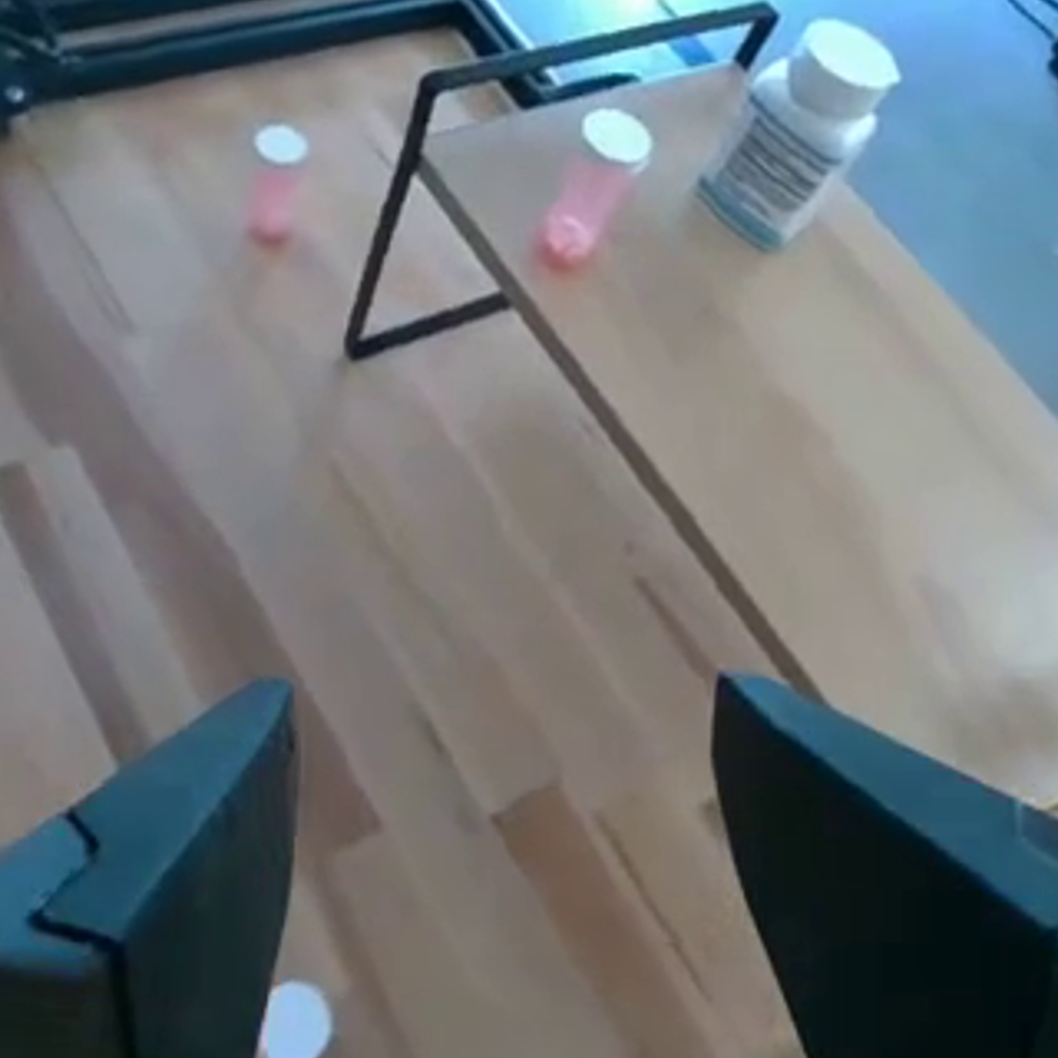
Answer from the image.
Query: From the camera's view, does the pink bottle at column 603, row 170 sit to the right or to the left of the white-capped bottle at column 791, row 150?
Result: Left.
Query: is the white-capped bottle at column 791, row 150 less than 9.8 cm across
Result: Yes.
